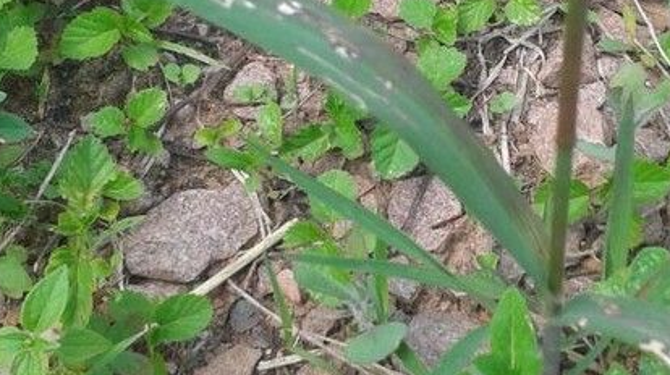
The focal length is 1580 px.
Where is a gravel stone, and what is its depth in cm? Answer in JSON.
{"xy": [190, 233], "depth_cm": 68.3}
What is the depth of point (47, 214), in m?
0.684
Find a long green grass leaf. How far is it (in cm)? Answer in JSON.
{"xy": [314, 54], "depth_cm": 45.3}
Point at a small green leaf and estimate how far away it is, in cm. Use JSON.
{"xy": [512, 348], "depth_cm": 55.7}
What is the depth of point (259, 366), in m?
0.647
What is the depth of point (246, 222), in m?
0.685
